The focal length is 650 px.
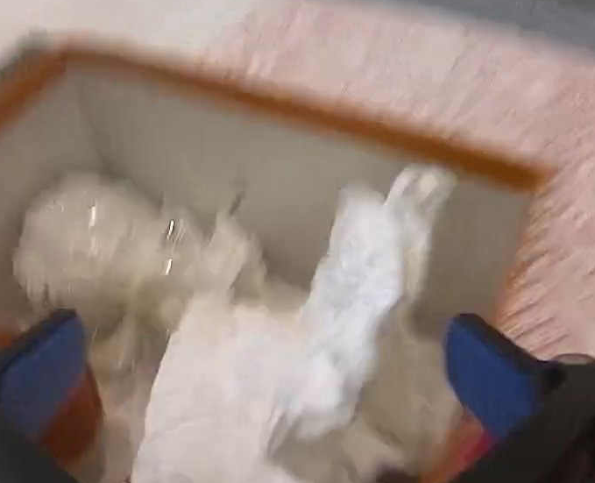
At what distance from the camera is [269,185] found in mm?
245

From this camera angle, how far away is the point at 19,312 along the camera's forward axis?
0.917 feet

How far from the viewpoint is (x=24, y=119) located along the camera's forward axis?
0.815 ft

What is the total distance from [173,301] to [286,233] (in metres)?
0.052

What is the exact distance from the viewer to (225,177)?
0.256m

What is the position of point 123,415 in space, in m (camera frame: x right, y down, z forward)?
(-0.067, 0.070, 0.247)

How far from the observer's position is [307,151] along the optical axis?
0.224 metres

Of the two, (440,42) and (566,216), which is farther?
(440,42)

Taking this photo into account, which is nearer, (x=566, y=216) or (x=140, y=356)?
(x=140, y=356)

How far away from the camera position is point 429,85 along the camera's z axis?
40.6cm

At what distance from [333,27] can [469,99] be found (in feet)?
0.387

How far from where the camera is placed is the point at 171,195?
286 mm

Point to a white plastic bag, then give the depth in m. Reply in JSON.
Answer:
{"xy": [103, 241], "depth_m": 0.252}

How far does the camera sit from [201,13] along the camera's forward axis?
45.0 centimetres

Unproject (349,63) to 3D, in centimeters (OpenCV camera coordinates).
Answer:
(3.5, -11.8, 42.5)

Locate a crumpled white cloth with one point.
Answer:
(349,311)

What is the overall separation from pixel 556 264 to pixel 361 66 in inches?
7.44

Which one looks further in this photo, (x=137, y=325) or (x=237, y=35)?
(x=237, y=35)

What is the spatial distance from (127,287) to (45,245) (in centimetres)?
4.0
